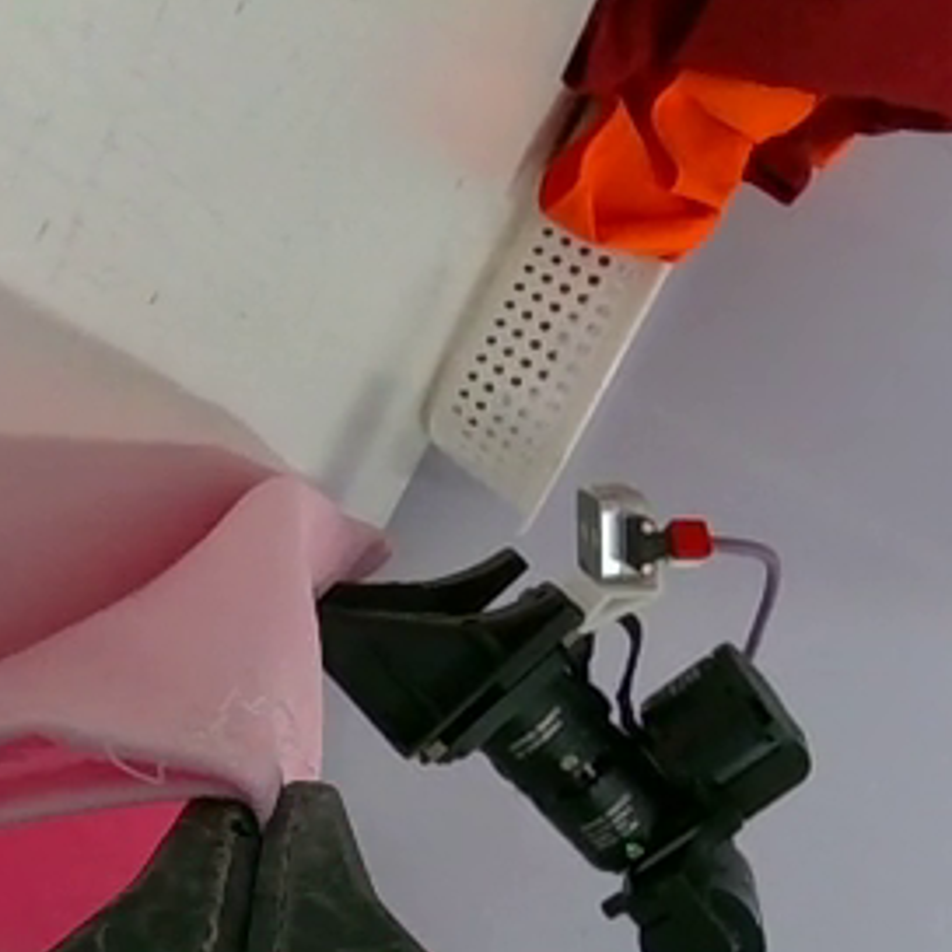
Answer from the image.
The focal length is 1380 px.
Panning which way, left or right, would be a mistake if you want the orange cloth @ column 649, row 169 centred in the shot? left
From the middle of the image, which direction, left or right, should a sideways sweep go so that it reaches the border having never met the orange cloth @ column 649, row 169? left
